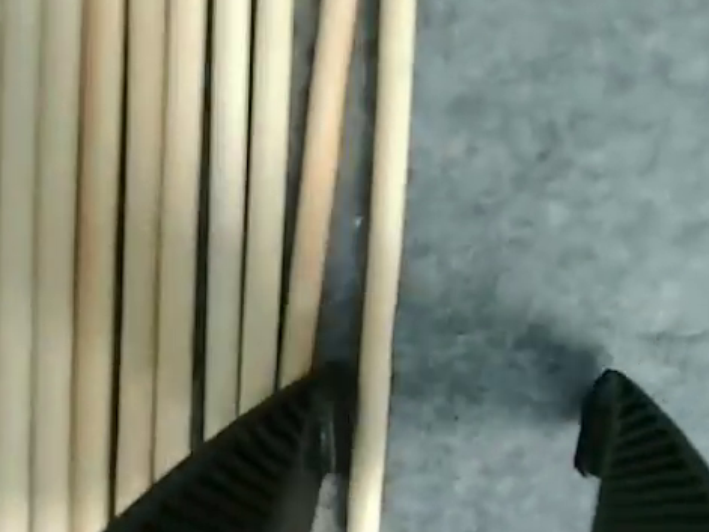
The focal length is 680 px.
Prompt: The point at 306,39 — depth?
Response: 11.2 centimeters or so.

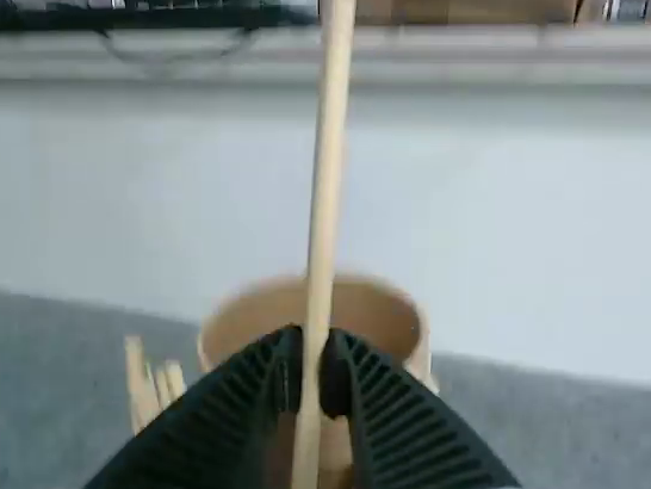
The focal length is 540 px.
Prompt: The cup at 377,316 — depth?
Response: 20.7 centimeters or so.

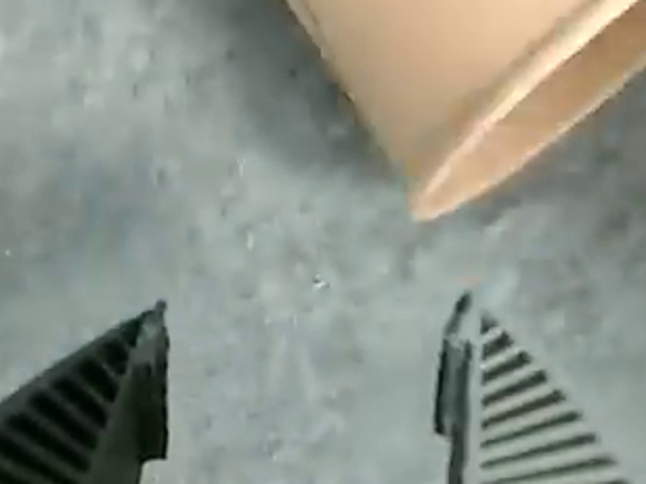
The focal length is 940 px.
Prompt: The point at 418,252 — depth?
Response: 19.3 centimeters or so.

